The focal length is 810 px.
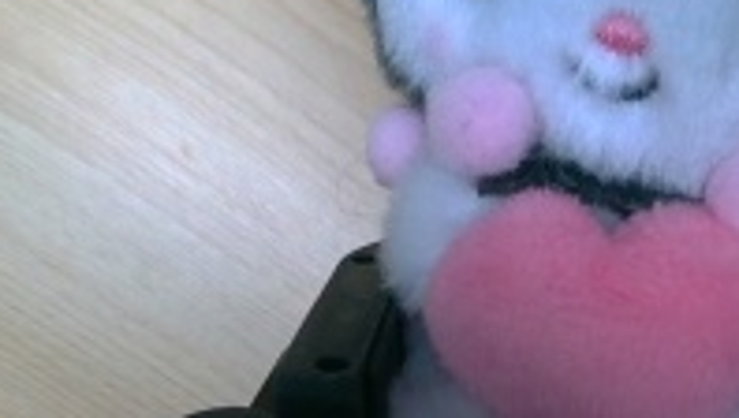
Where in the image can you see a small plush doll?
[632, 9]

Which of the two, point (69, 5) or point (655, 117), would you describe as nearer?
point (655, 117)

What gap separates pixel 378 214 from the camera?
6.65 inches

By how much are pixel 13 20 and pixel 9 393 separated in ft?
0.264

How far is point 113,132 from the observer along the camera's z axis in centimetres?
18.3

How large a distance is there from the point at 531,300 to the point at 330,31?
115 millimetres

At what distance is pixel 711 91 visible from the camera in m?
0.062

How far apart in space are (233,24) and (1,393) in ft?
0.320

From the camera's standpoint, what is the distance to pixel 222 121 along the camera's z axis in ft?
0.580

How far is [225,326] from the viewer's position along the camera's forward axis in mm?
180

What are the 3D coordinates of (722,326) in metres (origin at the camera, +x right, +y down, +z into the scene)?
(0.028, 0.009, 0.060)

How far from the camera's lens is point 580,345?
6.3cm

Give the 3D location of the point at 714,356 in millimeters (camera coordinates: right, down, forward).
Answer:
(27, 12, 60)

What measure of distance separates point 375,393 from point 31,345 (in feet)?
0.452

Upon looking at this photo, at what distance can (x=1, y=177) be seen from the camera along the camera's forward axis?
0.627 feet

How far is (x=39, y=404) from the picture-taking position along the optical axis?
0.193m
